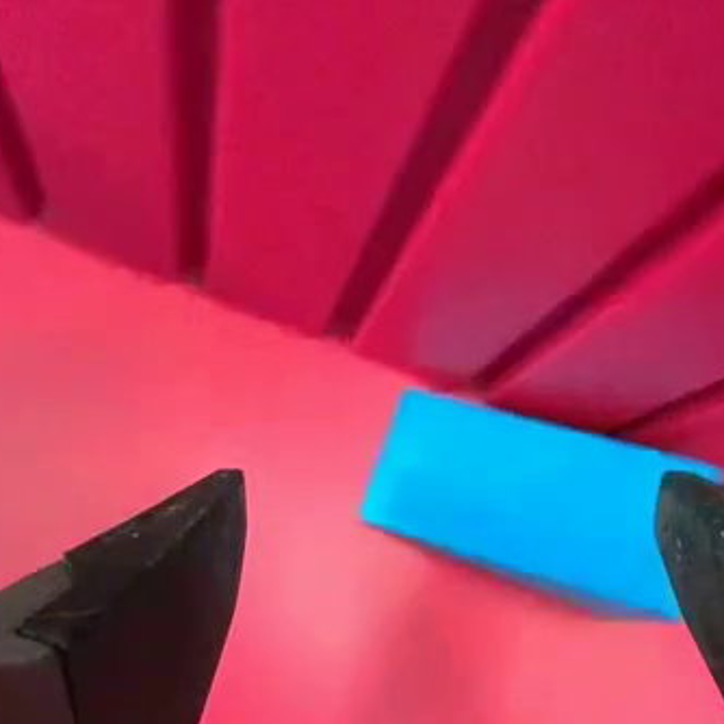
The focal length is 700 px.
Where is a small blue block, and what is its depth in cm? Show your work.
Pixel: (521, 493)
Opposite edges: (517, 577), (562, 428)
Size in the image = sqrt((562 - 517)**2 + (577 - 428)**2) = 156 px
Real size ~ 3.1 cm
Distance = focal length * real size / size in the image = 700 * 3.1 / 156 = 13.9 cm
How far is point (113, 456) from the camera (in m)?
0.139
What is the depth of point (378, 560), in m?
0.146
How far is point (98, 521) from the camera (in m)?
0.134
